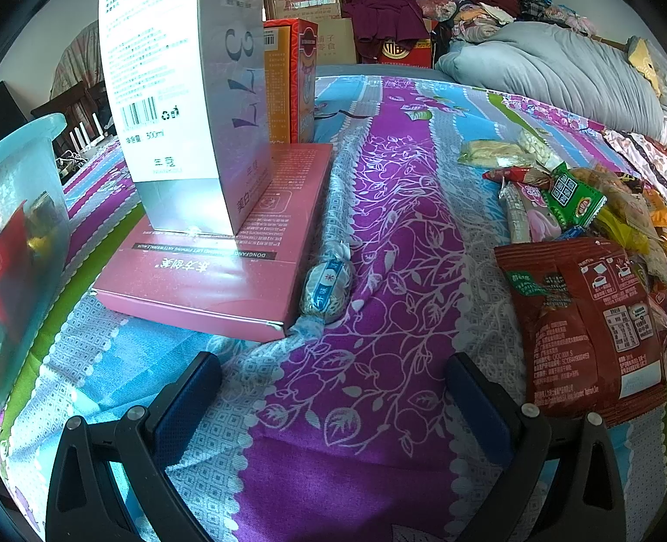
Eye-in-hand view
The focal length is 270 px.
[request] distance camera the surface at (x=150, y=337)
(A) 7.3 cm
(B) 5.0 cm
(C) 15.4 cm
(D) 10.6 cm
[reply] D
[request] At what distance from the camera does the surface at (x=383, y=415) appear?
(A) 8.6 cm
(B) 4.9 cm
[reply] A
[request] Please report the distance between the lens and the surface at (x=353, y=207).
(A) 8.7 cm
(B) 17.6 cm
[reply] B
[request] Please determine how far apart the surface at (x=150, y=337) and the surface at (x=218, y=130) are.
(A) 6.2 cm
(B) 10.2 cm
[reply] B
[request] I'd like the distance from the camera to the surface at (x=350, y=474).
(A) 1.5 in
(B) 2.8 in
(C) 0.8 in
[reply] B
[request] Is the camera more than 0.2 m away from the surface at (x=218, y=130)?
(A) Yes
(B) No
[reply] B
